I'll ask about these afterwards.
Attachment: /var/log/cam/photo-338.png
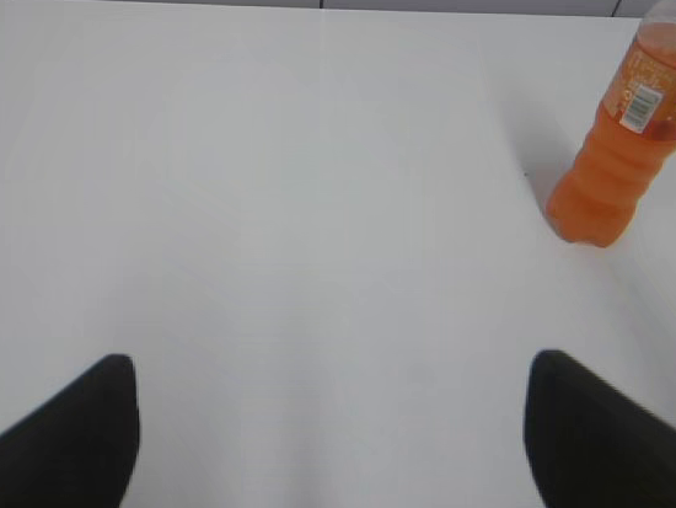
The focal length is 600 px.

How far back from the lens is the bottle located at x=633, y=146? Roughly 15.2 in
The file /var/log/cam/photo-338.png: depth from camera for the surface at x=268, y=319 Roughly 14.6 in
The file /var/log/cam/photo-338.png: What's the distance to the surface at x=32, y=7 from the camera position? Roughly 22.4 in
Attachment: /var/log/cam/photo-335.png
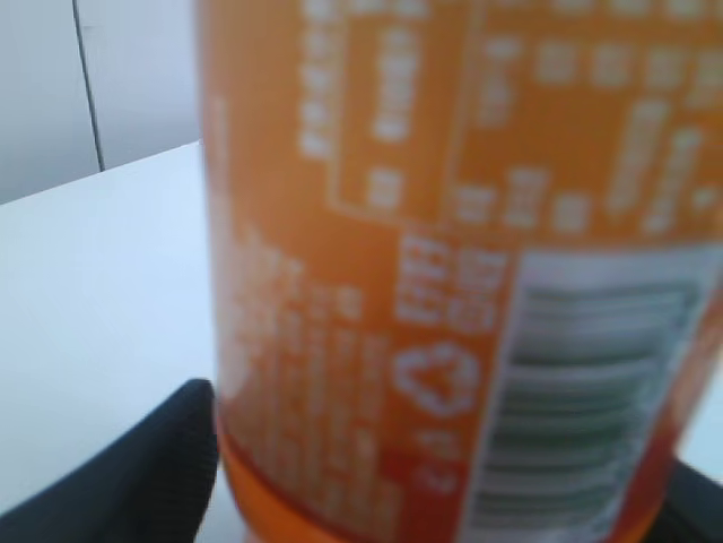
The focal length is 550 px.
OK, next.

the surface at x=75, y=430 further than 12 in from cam No
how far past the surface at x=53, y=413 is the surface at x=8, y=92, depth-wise Roughly 7.2 in
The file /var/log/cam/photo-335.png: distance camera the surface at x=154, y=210 Roughly 15.5 in
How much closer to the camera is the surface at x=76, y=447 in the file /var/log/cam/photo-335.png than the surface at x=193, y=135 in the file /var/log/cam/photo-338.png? 9.6 in
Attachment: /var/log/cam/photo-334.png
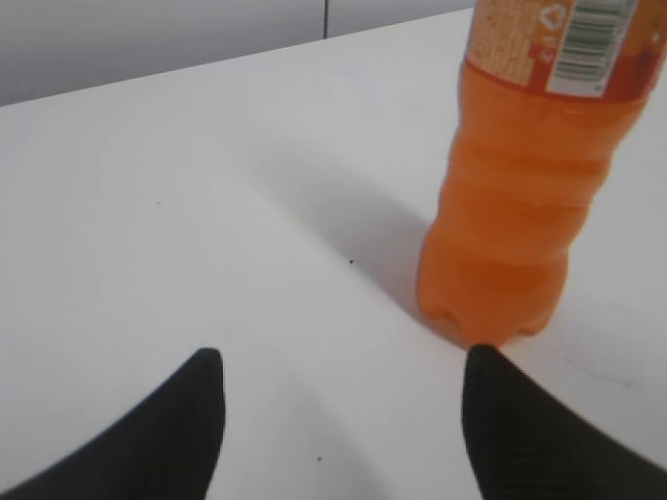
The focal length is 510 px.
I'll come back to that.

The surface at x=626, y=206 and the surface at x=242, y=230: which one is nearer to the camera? The surface at x=242, y=230
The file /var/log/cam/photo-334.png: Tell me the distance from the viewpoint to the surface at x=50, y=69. Roughly 18.9 in
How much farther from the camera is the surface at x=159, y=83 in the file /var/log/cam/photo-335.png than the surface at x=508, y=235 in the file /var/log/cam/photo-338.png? 3.9 in
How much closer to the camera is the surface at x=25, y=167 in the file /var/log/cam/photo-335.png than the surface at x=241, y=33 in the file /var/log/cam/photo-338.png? 5.0 in
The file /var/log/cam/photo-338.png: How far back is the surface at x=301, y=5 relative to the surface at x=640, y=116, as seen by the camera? Roughly 12.8 in
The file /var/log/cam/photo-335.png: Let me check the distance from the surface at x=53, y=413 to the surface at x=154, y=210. Roughly 7.2 in
